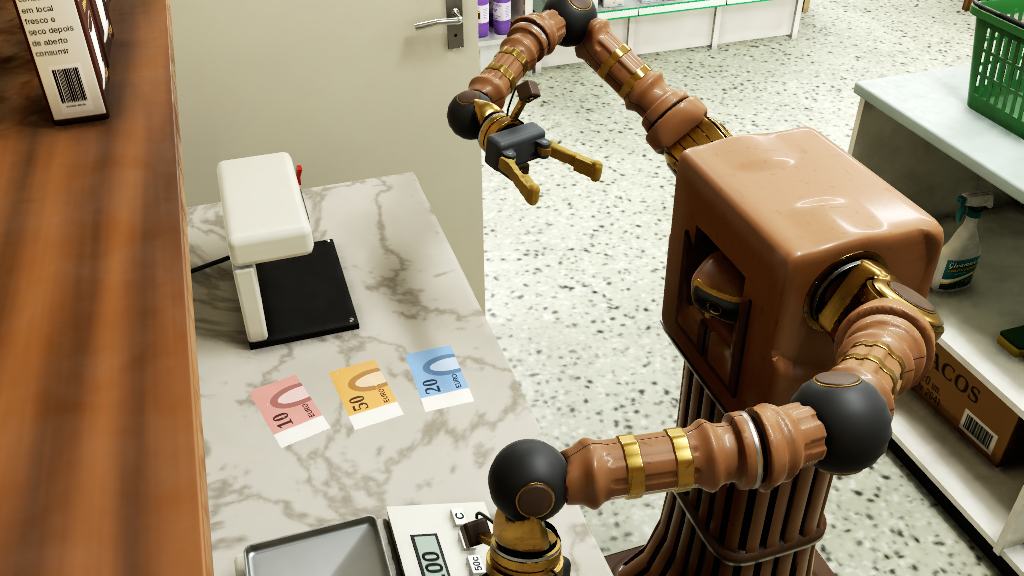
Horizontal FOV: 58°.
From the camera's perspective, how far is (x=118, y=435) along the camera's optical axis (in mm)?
456

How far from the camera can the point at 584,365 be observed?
2750 millimetres

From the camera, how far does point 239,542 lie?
1.117 meters

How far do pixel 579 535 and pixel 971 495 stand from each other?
59.22 inches

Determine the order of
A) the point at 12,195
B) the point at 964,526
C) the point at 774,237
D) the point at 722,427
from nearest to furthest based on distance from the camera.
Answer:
the point at 12,195
the point at 722,427
the point at 774,237
the point at 964,526

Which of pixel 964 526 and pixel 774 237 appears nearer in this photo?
pixel 774 237

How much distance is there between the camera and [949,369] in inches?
92.83

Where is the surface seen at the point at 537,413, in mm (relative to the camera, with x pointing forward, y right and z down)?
(2584, 72, 354)

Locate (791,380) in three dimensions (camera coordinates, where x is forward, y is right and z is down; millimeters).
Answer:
(1246, 380, 126)

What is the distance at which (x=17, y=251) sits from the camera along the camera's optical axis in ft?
1.935

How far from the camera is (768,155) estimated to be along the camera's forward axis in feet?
4.350

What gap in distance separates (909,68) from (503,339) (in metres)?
2.918

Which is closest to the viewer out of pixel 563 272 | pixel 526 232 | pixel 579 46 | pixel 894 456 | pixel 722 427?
pixel 722 427

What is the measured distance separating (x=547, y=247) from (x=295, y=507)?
2.187 m

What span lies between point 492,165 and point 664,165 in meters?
2.573

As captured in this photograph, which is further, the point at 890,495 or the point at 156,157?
the point at 890,495

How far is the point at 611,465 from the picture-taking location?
783 mm

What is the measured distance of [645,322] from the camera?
2.917m

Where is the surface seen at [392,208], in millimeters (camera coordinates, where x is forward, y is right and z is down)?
(1751, -228, -152)

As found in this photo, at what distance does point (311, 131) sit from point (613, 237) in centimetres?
134.6

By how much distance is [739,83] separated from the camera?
174.02 inches

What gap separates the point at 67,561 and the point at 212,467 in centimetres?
85.5

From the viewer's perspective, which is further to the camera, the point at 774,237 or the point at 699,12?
the point at 699,12
